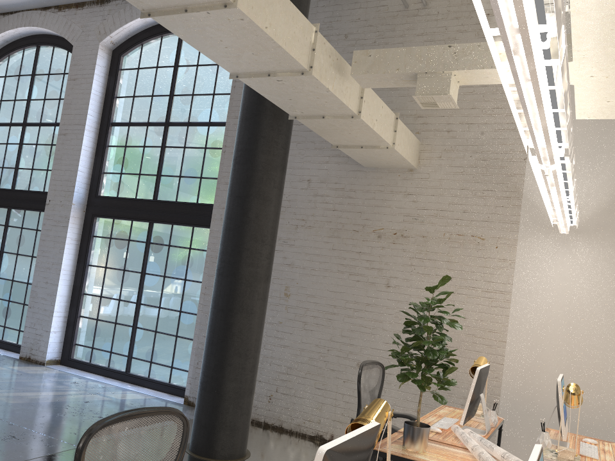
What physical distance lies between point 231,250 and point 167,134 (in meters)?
3.46

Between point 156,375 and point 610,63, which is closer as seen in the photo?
point 610,63

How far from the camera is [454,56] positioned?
3.59 metres

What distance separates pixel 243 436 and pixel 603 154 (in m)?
4.20

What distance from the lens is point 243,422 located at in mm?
5125

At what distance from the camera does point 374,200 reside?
20.3 feet

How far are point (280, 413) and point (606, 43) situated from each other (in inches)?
191

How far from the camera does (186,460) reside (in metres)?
4.88

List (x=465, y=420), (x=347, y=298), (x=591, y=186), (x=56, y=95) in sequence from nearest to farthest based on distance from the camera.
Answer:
(x=465, y=420)
(x=591, y=186)
(x=347, y=298)
(x=56, y=95)

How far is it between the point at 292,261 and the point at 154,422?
4.26 m

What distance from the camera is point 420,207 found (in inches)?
234

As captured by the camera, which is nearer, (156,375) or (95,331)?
(156,375)

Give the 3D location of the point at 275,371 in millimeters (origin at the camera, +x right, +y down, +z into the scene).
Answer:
(-363, 1598, 6411)

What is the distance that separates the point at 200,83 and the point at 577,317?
5.57 metres

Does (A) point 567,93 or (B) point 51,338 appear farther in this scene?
(B) point 51,338

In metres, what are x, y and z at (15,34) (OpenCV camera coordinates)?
(-4.88, -3.26, 9.58)

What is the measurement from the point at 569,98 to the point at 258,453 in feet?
14.2

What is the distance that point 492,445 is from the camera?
3.50m

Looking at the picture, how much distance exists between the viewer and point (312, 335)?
20.6 feet

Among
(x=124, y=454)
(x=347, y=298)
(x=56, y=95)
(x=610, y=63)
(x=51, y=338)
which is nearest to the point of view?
(x=124, y=454)

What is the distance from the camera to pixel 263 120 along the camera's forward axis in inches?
208

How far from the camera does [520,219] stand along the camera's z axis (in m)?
5.49

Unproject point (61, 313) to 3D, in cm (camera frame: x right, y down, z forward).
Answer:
(-355, 119, 819)
